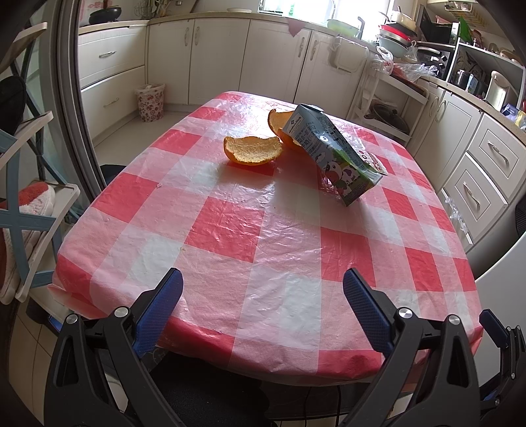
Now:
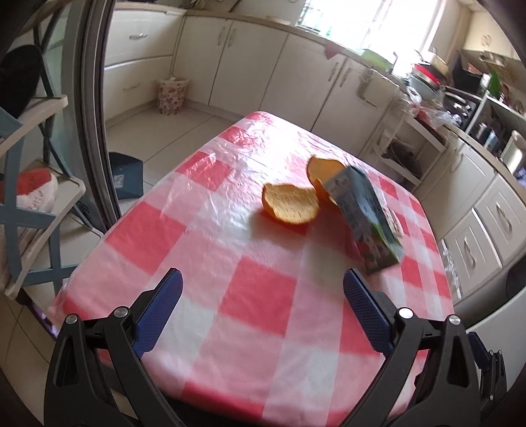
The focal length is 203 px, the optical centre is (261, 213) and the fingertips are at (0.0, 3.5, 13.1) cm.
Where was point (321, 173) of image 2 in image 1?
[281, 122]
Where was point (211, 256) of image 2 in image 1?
[180, 201]
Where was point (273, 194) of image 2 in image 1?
[237, 147]
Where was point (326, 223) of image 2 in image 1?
[296, 166]
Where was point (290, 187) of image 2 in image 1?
[253, 139]
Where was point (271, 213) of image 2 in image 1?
[234, 159]
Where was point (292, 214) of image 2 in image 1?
[255, 159]
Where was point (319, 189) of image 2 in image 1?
[283, 137]
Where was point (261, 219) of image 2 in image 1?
[228, 168]
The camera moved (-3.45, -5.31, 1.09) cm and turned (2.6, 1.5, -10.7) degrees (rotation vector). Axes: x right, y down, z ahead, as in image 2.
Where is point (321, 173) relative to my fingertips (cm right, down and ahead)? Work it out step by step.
Match in image 1: (281, 122)
Lens distortion: too large to triangulate
Depth by eye ≈ 26.2 cm
Right of the camera ≈ 8.0 cm
Down from the camera ≈ -5.4 cm
From the fingertips = (right, down, depth) - fingertips = (8.0, -5.4, 26.2) - (0.0, 3.5, 13.1) = (8.0, -8.9, 13.1) cm
Would the fingertips close on that exact spot? no
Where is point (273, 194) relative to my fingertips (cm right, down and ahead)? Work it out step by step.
Match in image 1: (237, 147)
Lens distortion: too large to triangulate
Depth by eye ≈ 21.3 cm
Right of the camera = (x - centre x) × depth / focal length = (273 - 261) × 21.3 / 203 = 1.3 cm
Down from the camera = (y - centre y) × depth / focal length = (194 - 213) × 21.3 / 203 = -2.0 cm
From the fingertips = (right, down, depth) - fingertips = (1.3, -2.0, 21.3) - (0.0, 3.5, 13.1) = (1.3, -5.5, 8.2) cm
Would the fingertips close on that exact spot? no
